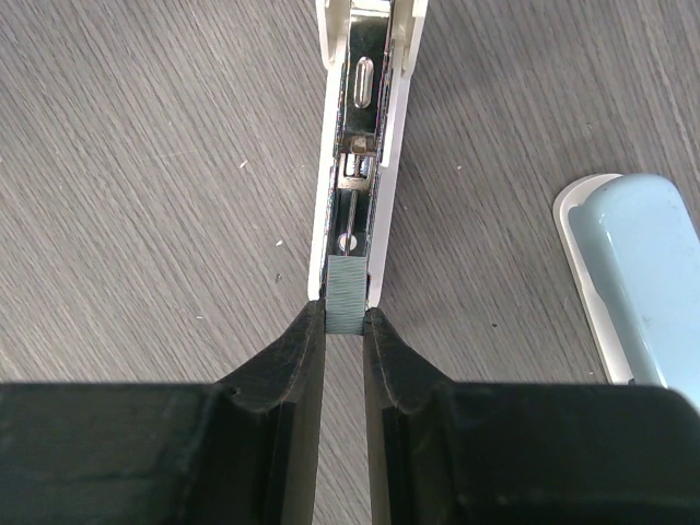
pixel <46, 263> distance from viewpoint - 0.185m.
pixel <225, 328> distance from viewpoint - 0.188m.
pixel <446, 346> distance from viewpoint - 0.184m.
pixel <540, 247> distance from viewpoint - 0.172m.
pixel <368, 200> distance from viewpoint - 0.142m.
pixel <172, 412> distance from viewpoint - 0.033m.
